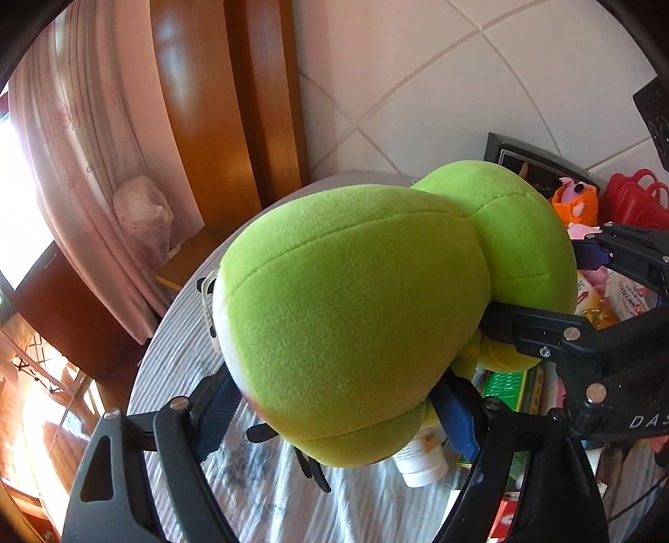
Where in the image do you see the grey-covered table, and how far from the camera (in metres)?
(175, 359), 0.302 metres

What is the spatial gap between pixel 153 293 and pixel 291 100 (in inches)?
44.68

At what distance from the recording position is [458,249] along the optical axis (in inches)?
3.46

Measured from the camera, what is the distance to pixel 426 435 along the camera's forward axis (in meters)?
0.20

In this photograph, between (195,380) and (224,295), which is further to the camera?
(195,380)

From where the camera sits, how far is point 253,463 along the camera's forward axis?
21.5cm

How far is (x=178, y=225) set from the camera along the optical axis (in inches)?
40.97

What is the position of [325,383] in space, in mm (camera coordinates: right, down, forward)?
(-3, 30, 72)

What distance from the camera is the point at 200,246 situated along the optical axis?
2.596ft

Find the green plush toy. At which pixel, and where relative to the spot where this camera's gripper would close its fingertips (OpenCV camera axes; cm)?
(347,301), offset (0.4, -2.9, -5.7)

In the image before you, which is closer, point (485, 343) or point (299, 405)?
point (299, 405)

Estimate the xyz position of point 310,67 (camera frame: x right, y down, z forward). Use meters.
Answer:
(-0.060, -0.545, 0.479)

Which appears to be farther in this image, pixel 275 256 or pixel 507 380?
pixel 507 380

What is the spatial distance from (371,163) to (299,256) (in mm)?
653

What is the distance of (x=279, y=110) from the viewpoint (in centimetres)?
50.0

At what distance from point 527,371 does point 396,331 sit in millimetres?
236

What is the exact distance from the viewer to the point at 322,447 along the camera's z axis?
80 mm

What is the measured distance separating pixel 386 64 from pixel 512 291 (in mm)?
605

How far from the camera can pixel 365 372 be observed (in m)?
0.07
